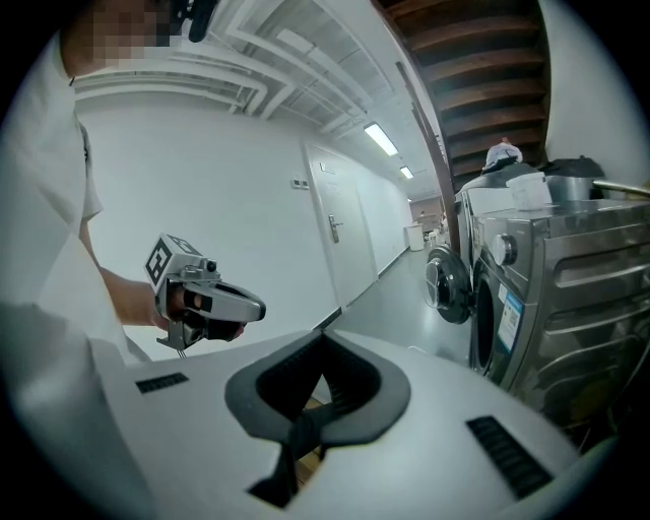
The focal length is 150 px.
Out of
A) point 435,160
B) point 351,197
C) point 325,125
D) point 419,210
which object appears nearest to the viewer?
point 435,160

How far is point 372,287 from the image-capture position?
7.652 ft

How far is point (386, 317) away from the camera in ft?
4.756

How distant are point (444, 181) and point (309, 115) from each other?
1885mm

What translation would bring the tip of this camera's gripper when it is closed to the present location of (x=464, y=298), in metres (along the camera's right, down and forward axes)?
(0.696, 0.155, 0.490)

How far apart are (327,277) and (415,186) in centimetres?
490.8

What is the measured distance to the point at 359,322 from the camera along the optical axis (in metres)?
1.496

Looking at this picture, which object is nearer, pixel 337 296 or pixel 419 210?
pixel 337 296

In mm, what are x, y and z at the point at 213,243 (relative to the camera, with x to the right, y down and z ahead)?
(-725, -84, 865)

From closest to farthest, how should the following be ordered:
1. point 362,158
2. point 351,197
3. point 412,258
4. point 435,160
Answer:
1. point 435,160
2. point 351,197
3. point 362,158
4. point 412,258

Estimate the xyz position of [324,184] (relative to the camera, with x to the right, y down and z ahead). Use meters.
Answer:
(-0.018, -0.892, 1.799)

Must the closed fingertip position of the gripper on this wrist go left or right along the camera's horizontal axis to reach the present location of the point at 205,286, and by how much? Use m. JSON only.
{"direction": "left", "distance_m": 0.154}

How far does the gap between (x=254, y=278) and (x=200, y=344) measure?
568mm

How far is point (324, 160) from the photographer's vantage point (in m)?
1.864

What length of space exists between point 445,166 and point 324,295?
2131 millimetres

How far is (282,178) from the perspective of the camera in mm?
1341

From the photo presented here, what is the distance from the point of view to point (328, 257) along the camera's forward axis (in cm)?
170.5

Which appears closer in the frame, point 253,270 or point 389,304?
point 253,270

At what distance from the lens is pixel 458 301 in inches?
25.23

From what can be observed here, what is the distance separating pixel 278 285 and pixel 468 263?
1.504 metres

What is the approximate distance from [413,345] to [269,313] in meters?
1.123

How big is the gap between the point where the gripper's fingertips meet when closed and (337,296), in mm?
1698

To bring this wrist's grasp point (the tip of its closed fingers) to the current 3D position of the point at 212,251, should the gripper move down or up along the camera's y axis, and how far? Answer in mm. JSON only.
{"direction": "up", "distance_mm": 85}

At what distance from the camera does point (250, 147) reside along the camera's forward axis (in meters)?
1.091

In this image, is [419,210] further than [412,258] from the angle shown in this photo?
Yes

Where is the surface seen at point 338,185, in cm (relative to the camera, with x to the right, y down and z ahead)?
(17.9, -99.5, 203.6)

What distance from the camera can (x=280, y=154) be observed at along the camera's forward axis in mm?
1340
